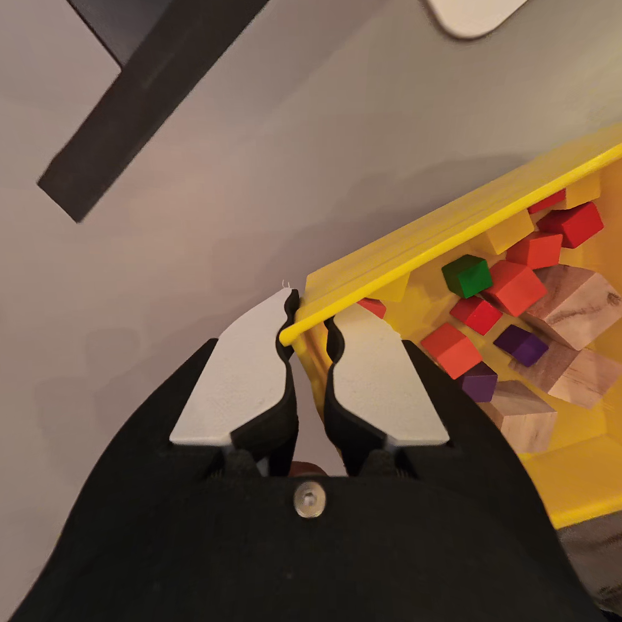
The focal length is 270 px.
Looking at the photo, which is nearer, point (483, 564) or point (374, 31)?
point (483, 564)

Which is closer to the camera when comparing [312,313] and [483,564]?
[483,564]

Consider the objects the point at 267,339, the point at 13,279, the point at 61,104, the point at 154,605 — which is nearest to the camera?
the point at 154,605

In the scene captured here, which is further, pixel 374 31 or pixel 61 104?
pixel 61 104

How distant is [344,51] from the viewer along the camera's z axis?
20.5 centimetres

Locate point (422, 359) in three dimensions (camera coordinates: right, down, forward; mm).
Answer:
(36, 16, 85)

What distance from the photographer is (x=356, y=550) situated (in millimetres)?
42

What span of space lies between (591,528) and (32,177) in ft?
2.402

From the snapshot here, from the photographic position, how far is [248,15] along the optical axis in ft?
0.667

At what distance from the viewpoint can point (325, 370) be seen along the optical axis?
0.403 feet

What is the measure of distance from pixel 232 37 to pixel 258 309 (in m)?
0.234

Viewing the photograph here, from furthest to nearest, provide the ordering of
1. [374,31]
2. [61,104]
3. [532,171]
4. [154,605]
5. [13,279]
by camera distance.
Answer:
1. [13,279]
2. [61,104]
3. [374,31]
4. [532,171]
5. [154,605]

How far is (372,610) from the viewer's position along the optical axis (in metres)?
0.037

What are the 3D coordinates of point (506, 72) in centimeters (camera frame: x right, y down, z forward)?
(14.5, -17.6, 20.0)

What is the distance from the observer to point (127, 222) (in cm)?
25.4

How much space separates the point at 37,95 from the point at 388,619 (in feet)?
1.258

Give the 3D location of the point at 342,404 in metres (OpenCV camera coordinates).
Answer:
(0.008, 0.025, 0.070)

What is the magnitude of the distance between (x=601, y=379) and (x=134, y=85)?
1.364 ft

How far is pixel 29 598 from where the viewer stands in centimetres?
4.1

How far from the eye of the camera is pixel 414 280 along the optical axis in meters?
0.195

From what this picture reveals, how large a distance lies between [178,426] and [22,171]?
0.335m

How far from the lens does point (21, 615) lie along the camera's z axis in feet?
0.130
